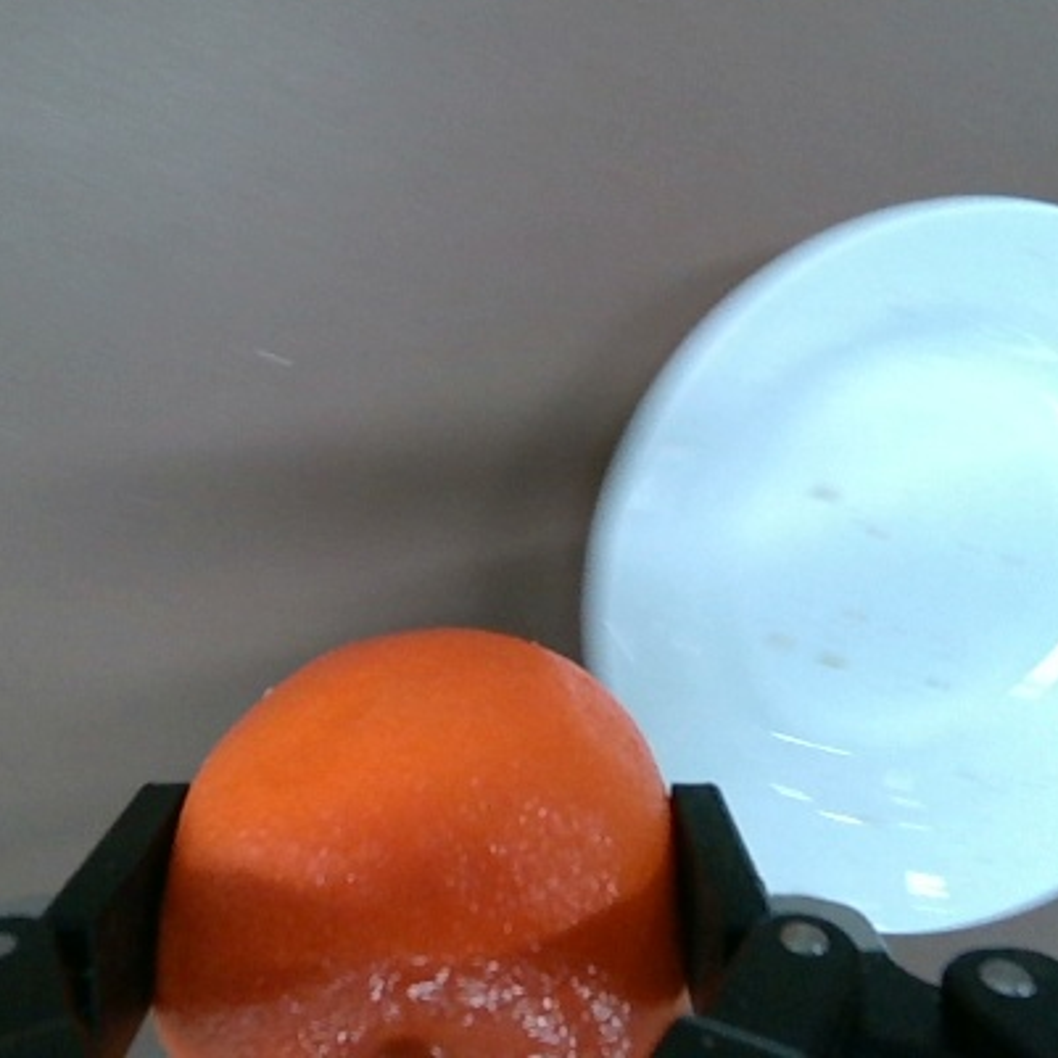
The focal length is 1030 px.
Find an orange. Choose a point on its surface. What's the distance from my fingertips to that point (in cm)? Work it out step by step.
Where the fingertips would meet: at (430, 822), depth ≈ 16.4 cm
Orange: at (423, 866), depth ≈ 11.8 cm
Ahead = object depth - fingertip depth = 11.8 - 16.4 = -4.6 cm
Right of the fingertips ≈ 0.2 cm
Down from the fingertips ≈ -1.2 cm
Straight-line distance = √(ahead² + right² + down²) = √((-4.6)² + 0.2² + (-1.2)²) = 4.8 cm
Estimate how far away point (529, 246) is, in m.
0.294
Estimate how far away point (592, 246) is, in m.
0.297
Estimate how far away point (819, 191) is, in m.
0.306
